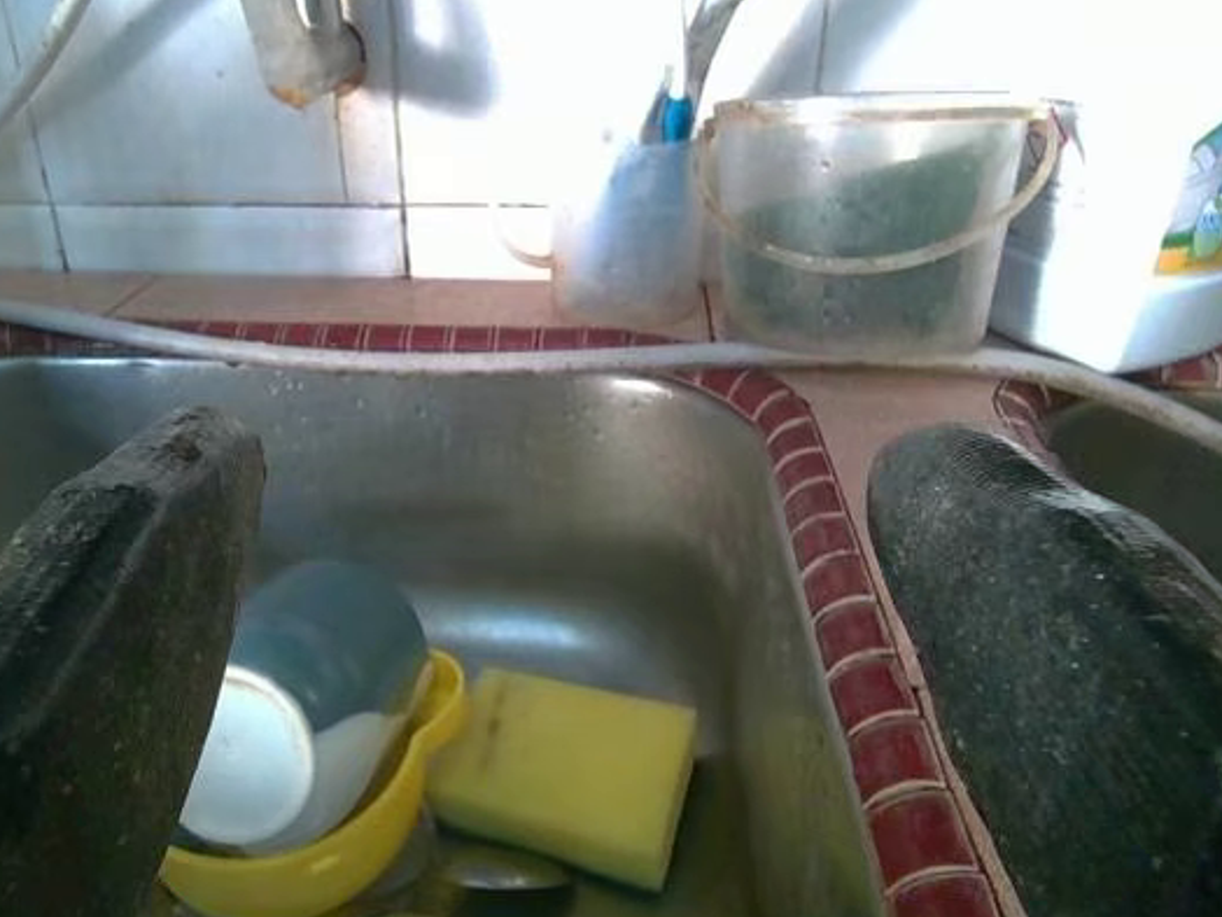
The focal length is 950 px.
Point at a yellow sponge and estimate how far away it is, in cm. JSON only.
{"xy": [567, 771], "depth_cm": 34.5}
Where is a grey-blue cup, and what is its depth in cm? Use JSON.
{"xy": [325, 677], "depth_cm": 28.3}
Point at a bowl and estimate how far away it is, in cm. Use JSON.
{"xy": [262, 892], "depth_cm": 29.4}
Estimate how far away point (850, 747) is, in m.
0.20
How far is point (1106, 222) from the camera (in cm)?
32.5
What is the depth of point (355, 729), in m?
0.28
